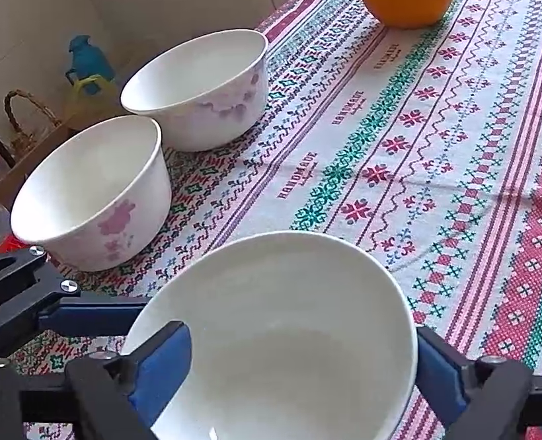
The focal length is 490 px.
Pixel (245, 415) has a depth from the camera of 0.16m.
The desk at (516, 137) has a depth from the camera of 0.26m.
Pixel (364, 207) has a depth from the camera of 0.27m.
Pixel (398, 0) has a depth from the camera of 0.36m.
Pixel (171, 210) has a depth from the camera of 0.32m.
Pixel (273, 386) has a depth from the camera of 0.16m.
